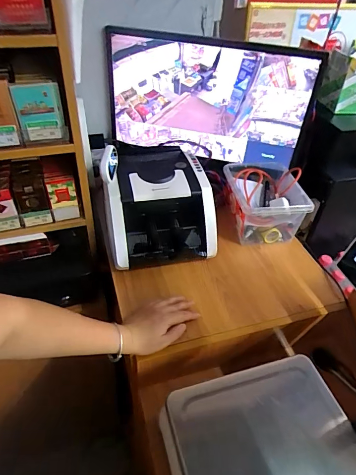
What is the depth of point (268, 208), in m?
0.769
